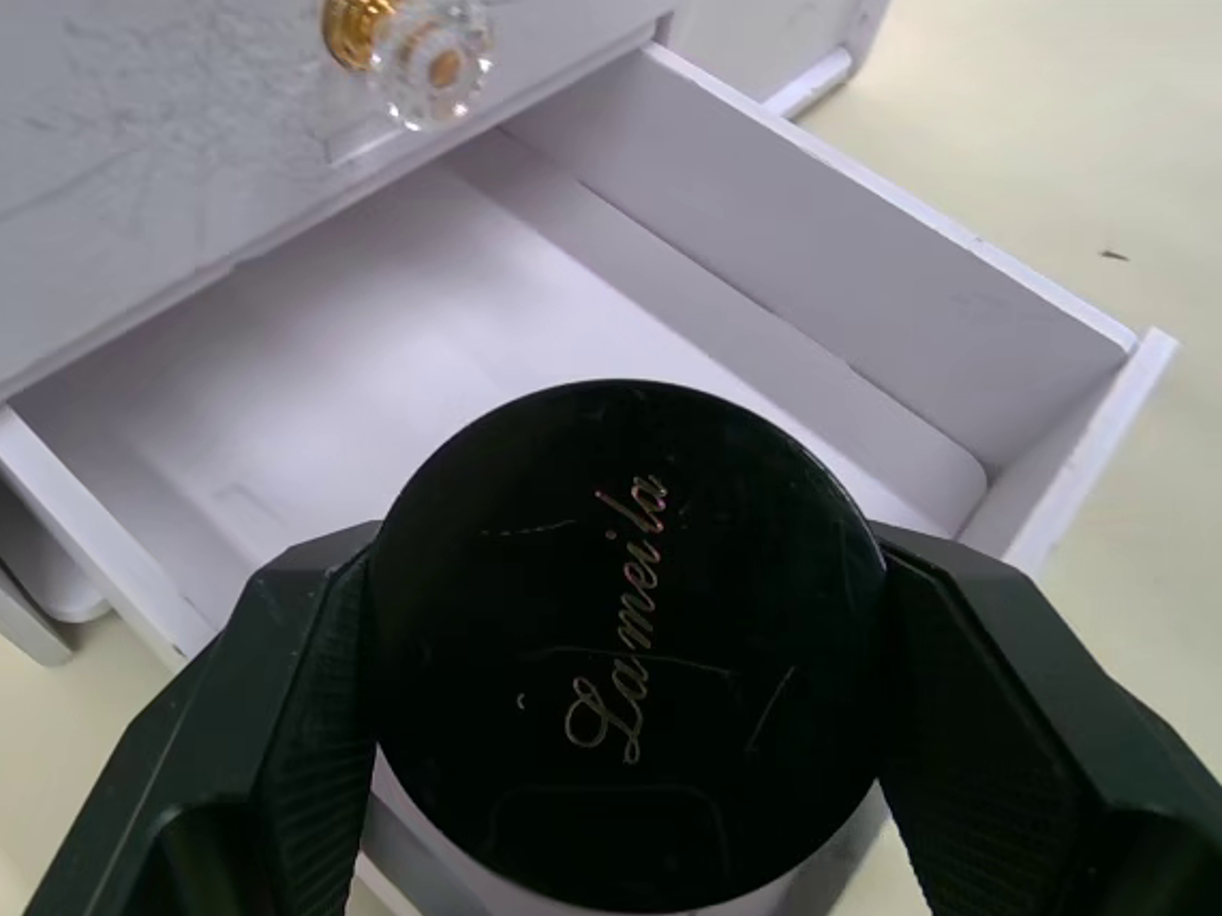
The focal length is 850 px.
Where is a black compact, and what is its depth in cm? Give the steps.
Pixel: (625, 640)
Opposite edges: (608, 382), (608, 910)
Size in pixels = 910 - 382 = 528 px
Actual size: about 4.7 cm
Depth = focal length * actual size / size in pixels = 850 * 4.7 / 528 = 7.6 cm
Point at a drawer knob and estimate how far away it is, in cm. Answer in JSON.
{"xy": [420, 48], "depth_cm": 11.3}
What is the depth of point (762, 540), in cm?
7.7
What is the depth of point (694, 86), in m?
0.167
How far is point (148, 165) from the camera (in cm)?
9.6
